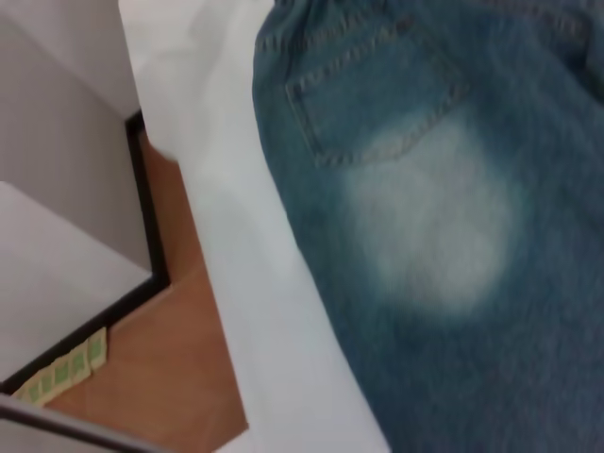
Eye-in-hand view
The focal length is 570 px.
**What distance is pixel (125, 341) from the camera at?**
roughly 1612 millimeters

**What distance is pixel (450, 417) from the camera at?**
roughly 285 millimeters

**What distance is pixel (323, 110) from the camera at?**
roughly 449 millimeters

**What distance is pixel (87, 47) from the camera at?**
roughly 1755 millimeters

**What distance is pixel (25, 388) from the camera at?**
roughly 1721 millimeters

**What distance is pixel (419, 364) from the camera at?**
roughly 307 millimeters

